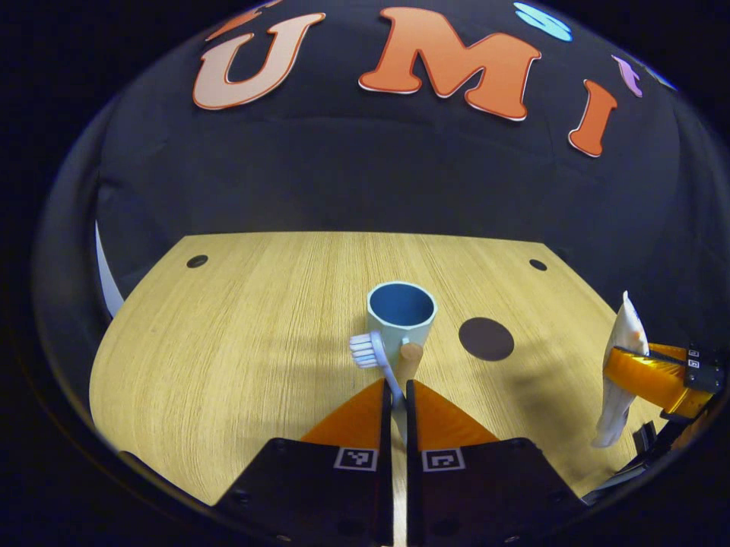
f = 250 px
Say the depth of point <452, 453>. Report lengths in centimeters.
5.5 cm.
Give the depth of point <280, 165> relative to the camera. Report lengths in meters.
0.409 m.
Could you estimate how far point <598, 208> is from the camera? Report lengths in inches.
15.8 in.
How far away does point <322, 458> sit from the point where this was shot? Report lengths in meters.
0.056 m.
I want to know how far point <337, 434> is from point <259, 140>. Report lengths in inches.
19.5 in.
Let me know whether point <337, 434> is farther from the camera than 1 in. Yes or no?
Yes.
